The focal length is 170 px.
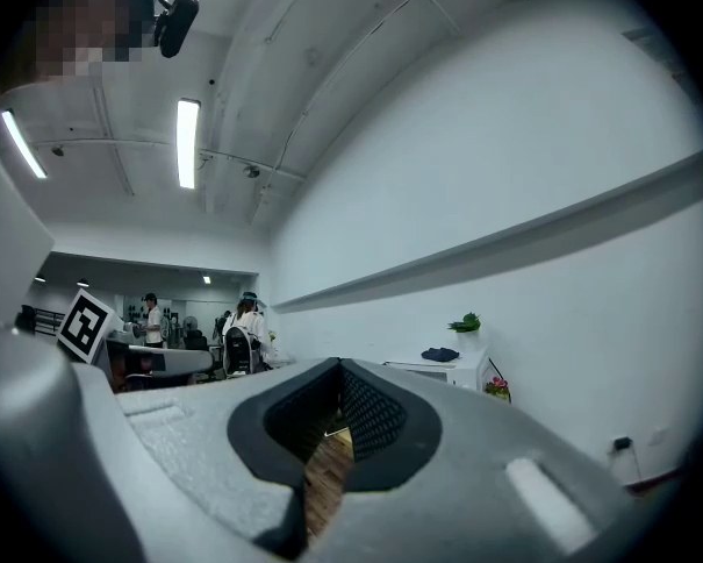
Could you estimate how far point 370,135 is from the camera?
118.4cm

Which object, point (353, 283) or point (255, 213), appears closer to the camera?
point (353, 283)

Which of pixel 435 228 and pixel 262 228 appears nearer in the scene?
pixel 435 228

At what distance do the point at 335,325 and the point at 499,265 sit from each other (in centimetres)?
142.0

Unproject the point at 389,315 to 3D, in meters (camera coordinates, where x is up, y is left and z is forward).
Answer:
(-0.242, -0.270, 1.215)

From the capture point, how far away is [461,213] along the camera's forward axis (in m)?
0.71

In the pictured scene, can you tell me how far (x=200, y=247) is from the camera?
243.1 centimetres

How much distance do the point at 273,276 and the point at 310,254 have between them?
1.43m

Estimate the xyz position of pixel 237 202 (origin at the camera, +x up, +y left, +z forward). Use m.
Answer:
(1.368, 1.992, 2.573)

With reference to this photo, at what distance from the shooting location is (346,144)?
1425 millimetres

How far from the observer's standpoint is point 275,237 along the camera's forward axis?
2937 millimetres

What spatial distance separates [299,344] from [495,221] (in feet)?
8.21

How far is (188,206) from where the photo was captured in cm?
230.9

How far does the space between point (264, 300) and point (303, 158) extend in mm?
2499

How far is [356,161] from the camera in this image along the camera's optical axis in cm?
130.9

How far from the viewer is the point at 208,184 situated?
76.14 inches

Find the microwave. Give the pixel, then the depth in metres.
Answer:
[443,370], 0.613 metres

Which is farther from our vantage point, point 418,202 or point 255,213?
point 255,213
